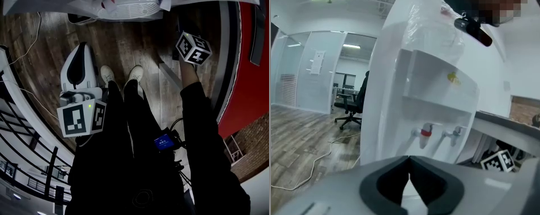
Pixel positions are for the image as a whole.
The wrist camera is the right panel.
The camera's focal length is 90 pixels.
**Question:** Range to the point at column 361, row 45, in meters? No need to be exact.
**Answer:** 3.10 m

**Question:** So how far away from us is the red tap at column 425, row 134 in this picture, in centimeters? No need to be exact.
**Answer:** 18 cm

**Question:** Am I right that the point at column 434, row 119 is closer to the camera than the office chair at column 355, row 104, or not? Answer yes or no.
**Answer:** yes

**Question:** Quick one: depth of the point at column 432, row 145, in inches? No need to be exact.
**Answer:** 10 in

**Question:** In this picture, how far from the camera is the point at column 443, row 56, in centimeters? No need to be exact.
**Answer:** 24 cm

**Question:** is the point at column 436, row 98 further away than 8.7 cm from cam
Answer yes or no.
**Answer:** yes

